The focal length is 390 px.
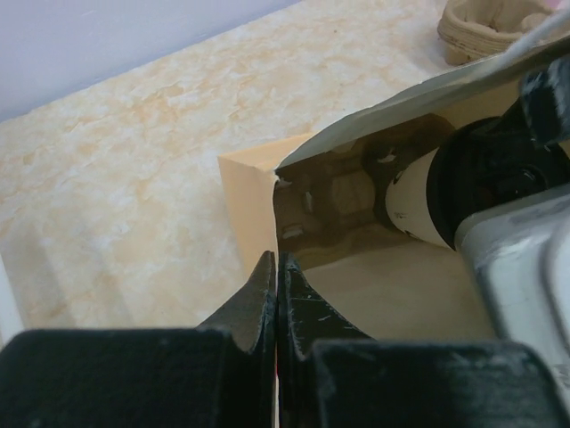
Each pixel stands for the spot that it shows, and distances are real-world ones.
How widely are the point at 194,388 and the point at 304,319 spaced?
0.179ft

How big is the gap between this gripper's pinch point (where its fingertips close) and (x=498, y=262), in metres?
0.087

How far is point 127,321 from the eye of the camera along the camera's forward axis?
0.357 m

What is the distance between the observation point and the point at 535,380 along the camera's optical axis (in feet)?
0.102

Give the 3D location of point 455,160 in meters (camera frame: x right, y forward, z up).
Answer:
(0.097, 0.219, 0.031)

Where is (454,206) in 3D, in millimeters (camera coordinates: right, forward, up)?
(95, 217, 4)

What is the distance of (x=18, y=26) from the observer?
453 millimetres

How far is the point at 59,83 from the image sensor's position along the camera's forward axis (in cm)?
52.4

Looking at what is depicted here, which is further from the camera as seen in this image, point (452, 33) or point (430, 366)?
point (452, 33)

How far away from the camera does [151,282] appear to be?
0.377 metres

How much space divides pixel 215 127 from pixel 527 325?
45.3cm

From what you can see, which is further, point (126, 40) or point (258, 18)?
point (258, 18)

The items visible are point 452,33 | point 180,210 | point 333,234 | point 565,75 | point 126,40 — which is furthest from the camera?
point 126,40

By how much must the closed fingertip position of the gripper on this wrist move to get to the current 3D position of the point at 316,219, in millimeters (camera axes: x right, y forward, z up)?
(30, 186, 14)

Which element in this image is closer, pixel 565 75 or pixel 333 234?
pixel 565 75

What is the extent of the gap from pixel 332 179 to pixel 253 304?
0.254 meters

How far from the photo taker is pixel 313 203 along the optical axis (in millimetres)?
335

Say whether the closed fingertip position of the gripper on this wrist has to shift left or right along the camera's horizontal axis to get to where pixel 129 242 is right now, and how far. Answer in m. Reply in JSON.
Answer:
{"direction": "left", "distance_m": 0.162}

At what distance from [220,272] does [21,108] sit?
0.389m

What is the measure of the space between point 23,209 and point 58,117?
14.8 cm

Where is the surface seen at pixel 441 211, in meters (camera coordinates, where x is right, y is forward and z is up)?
(0.090, 0.222, 0.001)

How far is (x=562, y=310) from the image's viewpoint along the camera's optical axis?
7.0 centimetres

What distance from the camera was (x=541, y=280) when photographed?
74 millimetres

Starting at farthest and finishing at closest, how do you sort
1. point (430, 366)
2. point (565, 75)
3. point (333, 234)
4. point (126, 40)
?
point (126, 40)
point (333, 234)
point (565, 75)
point (430, 366)

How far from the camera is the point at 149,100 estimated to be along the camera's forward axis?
0.520 metres

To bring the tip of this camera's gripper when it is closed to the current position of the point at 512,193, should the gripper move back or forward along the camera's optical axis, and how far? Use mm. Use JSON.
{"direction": "forward", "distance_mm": 56}

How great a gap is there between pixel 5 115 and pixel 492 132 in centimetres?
59.3
